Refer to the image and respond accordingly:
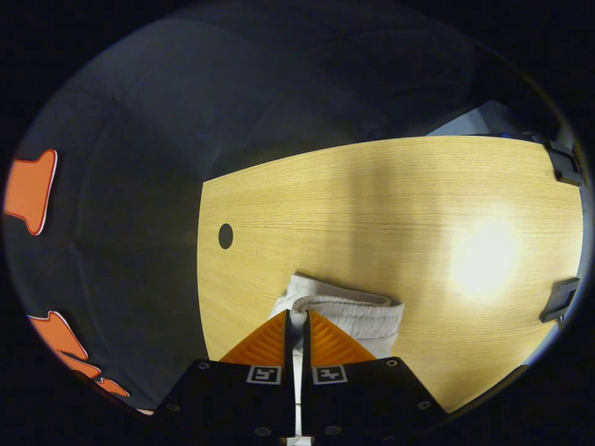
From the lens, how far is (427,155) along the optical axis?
7.01 inches

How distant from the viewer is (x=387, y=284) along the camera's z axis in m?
0.192

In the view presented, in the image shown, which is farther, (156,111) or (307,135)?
(307,135)

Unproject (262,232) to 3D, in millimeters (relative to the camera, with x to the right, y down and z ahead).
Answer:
(-55, 17, 309)

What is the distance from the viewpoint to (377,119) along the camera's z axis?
54.1 centimetres

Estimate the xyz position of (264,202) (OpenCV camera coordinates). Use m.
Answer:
(-0.053, -0.038, 0.314)

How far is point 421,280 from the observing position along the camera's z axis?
171 mm

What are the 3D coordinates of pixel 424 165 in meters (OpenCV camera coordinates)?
(0.142, -0.073, 0.180)

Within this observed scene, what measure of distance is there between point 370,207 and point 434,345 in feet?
0.672

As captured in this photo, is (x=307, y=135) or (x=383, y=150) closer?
(x=383, y=150)

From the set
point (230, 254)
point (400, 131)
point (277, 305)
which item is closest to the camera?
point (277, 305)

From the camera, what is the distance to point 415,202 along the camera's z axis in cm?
18.5

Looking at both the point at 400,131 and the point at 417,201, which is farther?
the point at 400,131

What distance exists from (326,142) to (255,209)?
35.4 centimetres

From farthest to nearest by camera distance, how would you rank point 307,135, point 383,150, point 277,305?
point 307,135, point 277,305, point 383,150

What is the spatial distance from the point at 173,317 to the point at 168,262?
156mm

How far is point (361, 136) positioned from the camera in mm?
569

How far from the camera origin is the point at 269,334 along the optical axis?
10.2 centimetres

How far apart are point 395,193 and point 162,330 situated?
543 mm

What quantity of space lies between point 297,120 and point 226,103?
0.649 ft

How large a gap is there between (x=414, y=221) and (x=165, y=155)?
18.69 inches

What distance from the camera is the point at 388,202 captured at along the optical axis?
20.3cm

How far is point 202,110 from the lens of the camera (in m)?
0.395
